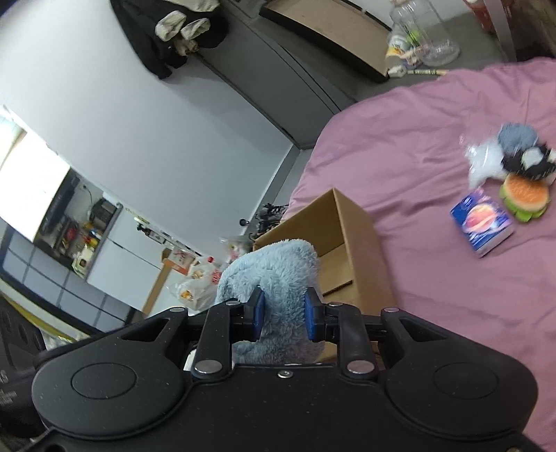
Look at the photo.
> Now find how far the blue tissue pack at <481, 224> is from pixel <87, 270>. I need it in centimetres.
267.9
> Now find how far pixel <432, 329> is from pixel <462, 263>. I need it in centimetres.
20.7
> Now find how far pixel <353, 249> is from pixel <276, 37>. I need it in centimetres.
62.1
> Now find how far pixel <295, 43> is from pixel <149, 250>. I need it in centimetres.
227.8
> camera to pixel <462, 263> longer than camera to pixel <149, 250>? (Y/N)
N
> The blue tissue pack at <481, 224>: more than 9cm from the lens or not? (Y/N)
Y
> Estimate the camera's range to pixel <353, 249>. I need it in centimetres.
24.4
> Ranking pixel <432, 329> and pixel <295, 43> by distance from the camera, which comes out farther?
pixel <295, 43>
